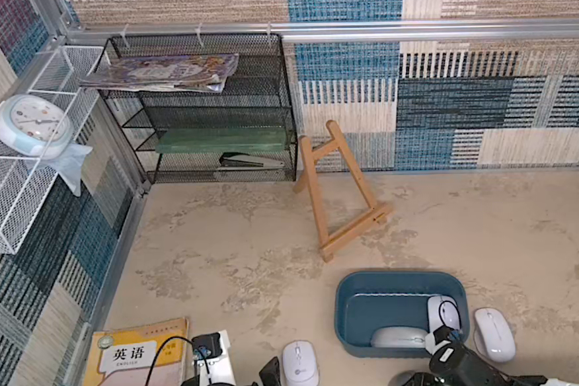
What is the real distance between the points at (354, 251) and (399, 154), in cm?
28.9
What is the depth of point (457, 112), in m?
1.14
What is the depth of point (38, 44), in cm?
89.5
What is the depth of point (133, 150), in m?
1.01
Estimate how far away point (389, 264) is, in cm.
106.4
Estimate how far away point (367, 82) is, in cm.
107.5
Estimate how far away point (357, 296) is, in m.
1.00
